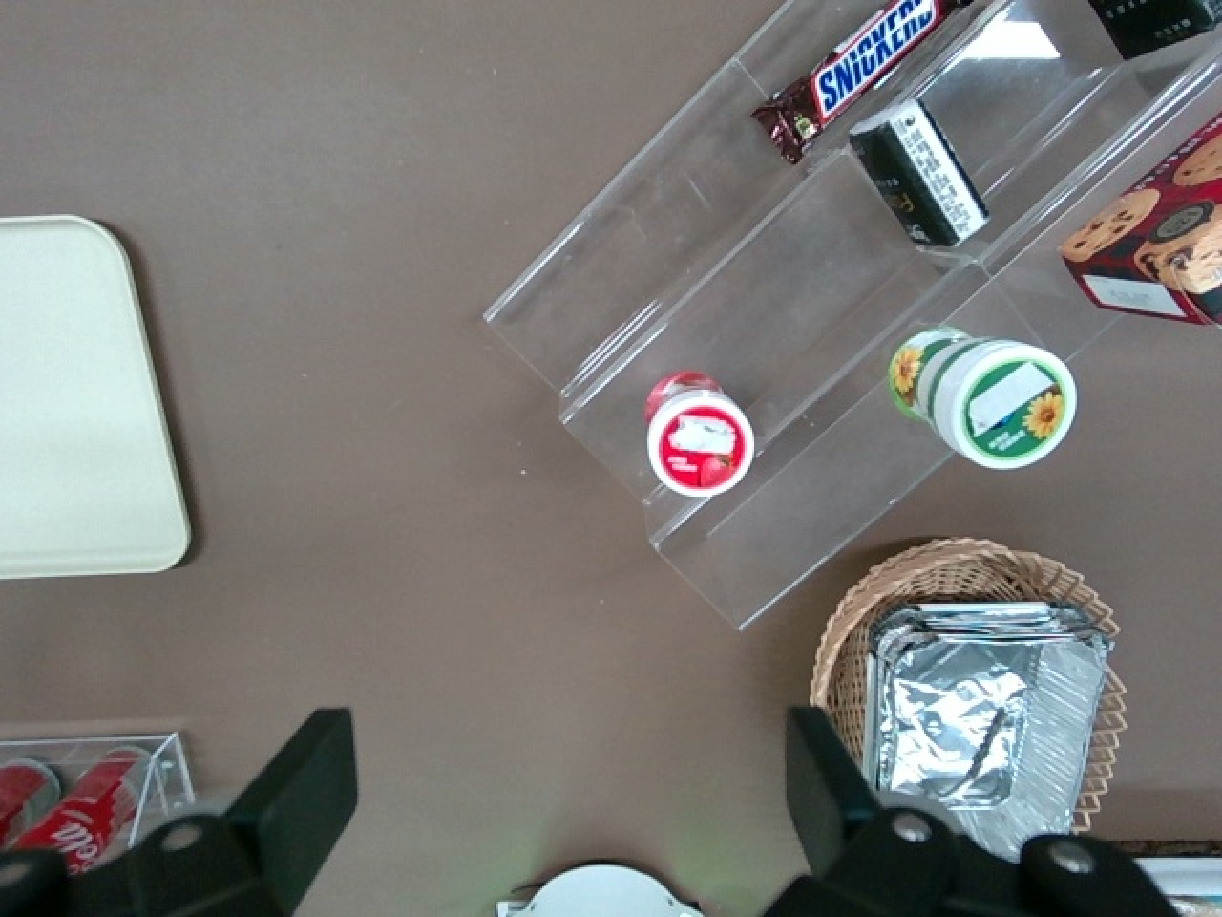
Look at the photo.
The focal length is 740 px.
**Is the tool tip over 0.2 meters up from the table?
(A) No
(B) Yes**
B

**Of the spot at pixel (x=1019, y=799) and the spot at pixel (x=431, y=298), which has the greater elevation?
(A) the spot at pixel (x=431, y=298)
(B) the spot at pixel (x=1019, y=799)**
B

